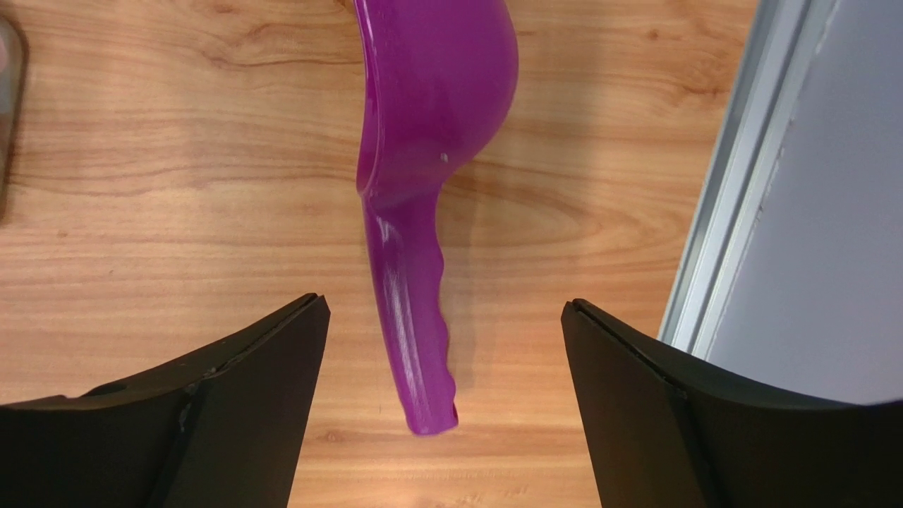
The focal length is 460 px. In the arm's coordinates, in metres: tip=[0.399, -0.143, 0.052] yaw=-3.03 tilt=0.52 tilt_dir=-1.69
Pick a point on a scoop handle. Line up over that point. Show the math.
Scoop handle: at (411, 317)
Going straight down, the gripper lands at: (436, 273)
Offset right in the picture ≈ -0.010 m
Offset up in the picture ≈ -0.016 m
Picture right, in the arm's axes = (cos(yaw), sin(yaw)) = (cos(-3.03), sin(-3.03)) = (-0.994, -0.111)
Picture up, in the arm's axes = (-sin(yaw), cos(yaw)) = (0.111, -0.994)
Move = offset right × picture right + offset up × picture up = -0.010 × (-0.994, -0.111) + (-0.016) × (0.111, -0.994) = (0.008, 0.017) m
New position = tip + move = (0.399, -0.143) + (0.008, 0.017) = (0.407, -0.126) m
Length of the move = √(0.008² + 0.017²) = 0.019 m
Already lined up (within 0.02 m)? 0.019 < 0.02, so yes
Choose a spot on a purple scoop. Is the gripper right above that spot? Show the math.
Purple scoop: at (424, 190)
Going straight down, the gripper lands at: (436, 273)
Offset right in the picture ≈ -0.004 m
Offset up in the picture ≈ 0.033 m
Picture right, in the arm's axes = (cos(yaw), sin(yaw)) = (cos(-3.03), sin(-3.03)) = (-0.994, -0.111)
Picture up, in the arm's axes = (-sin(yaw), cos(yaw)) = (0.111, -0.994)
Move = offset right × picture right + offset up × picture up = -0.004 × (-0.994, -0.111) + 0.033 × (0.111, -0.994) = (0.008, -0.032) m
New position = tip + move = (0.399, -0.143) + (0.008, -0.032) = (0.407, -0.175) m
Length of the move = √(0.008² + (-0.032)²) = 0.033 m
Lined up (within 0.02 m)? 0.033 ≥ 0.02, so no
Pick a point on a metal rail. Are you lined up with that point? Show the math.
Metal rail: at (731, 212)
Going straight down, the gripper lands at: (436, 273)
Offset right in the picture ≈ 0.142 m
Offset up in the picture ≈ 0.009 m
Picture right, in the arm's axes = (cos(yaw), sin(yaw)) = (cos(-3.03), sin(-3.03)) = (-0.994, -0.111)
Picture up, in the arm's axes = (-sin(yaw), cos(yaw)) = (0.111, -0.994)
Move = offset right × picture right + offset up × picture up = 0.142 × (-0.994, -0.111) + 0.009 × (0.111, -0.994) = (-0.140, -0.025) m
New position = tip + move = (0.399, -0.143) + (-0.140, -0.025) = (0.259, -0.168) m
Length of the move = √((-0.140)² + (-0.025)²) = 0.142 m
Lined up (within 0.02 m)? 0.142 ≥ 0.02, so no
